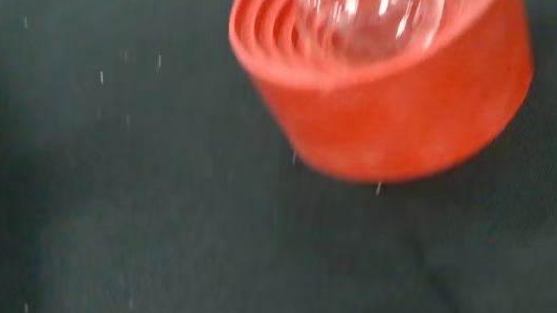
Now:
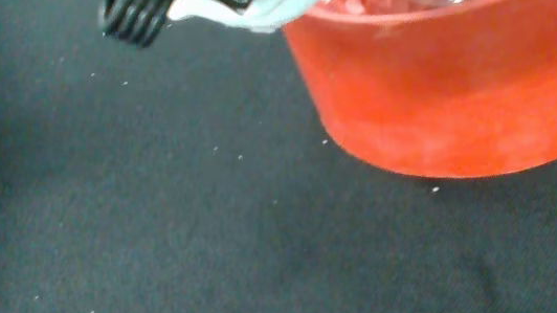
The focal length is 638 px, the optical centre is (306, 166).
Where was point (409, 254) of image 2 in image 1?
[363, 237]
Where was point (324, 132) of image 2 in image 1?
[293, 150]
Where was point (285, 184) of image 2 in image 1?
[267, 193]
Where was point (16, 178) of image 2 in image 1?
[48, 205]
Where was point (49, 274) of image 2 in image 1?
[91, 278]
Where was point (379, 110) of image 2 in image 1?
[332, 135]
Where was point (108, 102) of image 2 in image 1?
[115, 136]
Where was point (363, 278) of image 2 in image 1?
[332, 257]
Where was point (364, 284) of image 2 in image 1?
[333, 261]
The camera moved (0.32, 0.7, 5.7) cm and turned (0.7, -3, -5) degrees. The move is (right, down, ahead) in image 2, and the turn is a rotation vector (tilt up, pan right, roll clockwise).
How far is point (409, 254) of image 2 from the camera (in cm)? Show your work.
Match in image 1: (363, 237)
Lens distortion: small
Without the rotation = (363, 237) rotated by (-0.7, 3, 5) degrees = (390, 252)
Parallax in x = 390 − 409 = -19 px
Pixels from centre = 390 − 306 = 84 px
Depth = (focal length × move right − pixels from centre × move ahead) / parallax = (638 × 0.32 − 84 × 5.7) / (-19) = (204.16 − 478.8) / (-19) = -274.64 / (-19) = 14.5 cm
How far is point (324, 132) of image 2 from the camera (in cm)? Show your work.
Match in image 1: (293, 150)
Lens distortion: small
Without the rotation = (293, 150) rotated by (-0.7, 3, 5) degrees = (327, 158)
Parallax in y = 158 − 132 = 26 px
Pixels from centre = 158 − 166 = -8 px
Depth = (focal length × move down − pixels from centre × move ahead) / parallax = (638 × 0.7 − (-8) × 5.7) / 26 = (446.6 − (-45.6)) / 26 = 492.2 / 26 = 18.9 cm
